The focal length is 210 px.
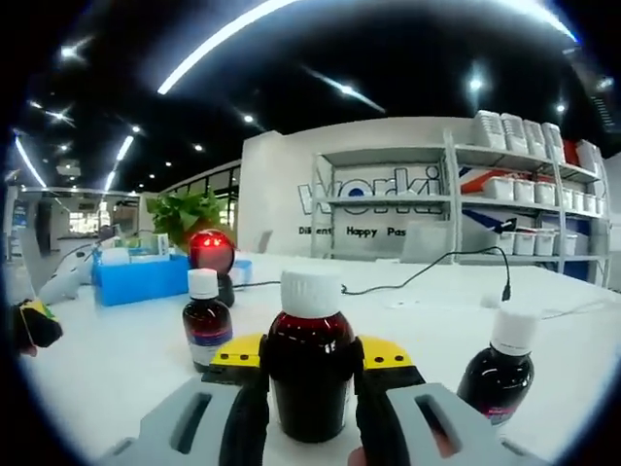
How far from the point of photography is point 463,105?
190.5 centimetres

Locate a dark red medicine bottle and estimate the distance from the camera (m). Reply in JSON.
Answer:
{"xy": [310, 387], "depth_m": 0.078}

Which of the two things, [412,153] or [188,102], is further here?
[188,102]

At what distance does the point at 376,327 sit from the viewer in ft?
0.858

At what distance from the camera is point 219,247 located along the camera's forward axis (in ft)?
1.057

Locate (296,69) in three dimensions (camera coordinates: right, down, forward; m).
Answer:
(-0.191, -2.028, 1.961)

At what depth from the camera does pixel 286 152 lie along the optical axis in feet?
10.061

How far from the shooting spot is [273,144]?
2929mm

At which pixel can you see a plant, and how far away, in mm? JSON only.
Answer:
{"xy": [189, 215], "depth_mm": 592}

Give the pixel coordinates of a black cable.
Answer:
(423, 271)

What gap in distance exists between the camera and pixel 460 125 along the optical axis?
6.479ft

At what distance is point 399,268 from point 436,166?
2116mm

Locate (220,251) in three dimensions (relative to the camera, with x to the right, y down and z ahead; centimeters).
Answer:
(-15.2, 3.0, 32.3)

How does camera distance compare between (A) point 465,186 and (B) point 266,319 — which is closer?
(B) point 266,319

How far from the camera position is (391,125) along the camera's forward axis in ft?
7.862

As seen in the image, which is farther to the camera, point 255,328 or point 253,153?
point 253,153

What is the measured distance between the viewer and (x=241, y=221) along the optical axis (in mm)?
3140

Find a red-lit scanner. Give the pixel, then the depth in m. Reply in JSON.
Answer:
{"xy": [215, 255], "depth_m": 0.316}

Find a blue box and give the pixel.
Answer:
[140, 276]

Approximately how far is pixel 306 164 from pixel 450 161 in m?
1.958

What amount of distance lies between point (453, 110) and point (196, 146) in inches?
187.28

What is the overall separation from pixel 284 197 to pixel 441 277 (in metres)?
2.681
